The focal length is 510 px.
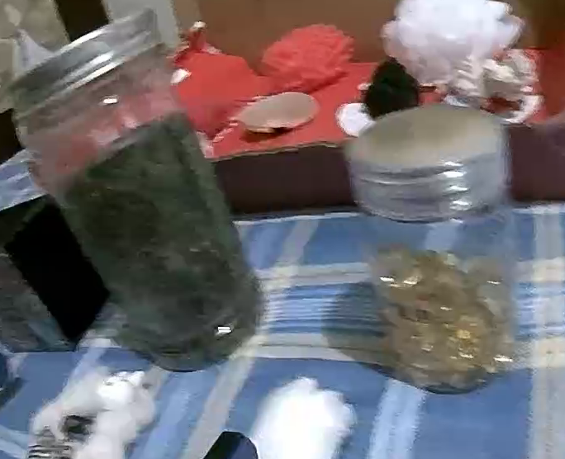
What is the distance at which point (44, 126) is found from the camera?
0.146 metres

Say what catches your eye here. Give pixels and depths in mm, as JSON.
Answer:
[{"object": "gold-filled jar", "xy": [441, 257], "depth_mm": 122}]

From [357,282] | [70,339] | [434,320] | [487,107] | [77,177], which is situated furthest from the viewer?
[487,107]

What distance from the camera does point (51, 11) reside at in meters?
1.381

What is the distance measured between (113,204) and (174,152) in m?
0.026

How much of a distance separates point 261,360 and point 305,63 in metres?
0.280

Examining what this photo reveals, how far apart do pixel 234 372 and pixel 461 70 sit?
0.812ft

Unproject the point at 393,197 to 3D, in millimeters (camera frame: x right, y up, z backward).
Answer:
(26, 8, -119)

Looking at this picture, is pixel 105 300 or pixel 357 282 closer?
pixel 357 282

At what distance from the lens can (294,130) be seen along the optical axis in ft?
1.156

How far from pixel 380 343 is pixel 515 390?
0.172ft

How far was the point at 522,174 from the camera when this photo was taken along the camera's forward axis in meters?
0.201

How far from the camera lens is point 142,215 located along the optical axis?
0.166 meters

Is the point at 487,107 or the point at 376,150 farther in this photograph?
the point at 487,107

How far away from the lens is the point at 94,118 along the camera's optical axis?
0.147 m

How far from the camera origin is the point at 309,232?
0.245 m

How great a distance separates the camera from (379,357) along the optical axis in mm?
169

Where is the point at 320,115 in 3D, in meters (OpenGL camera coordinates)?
(0.025, 0.082, -0.364)
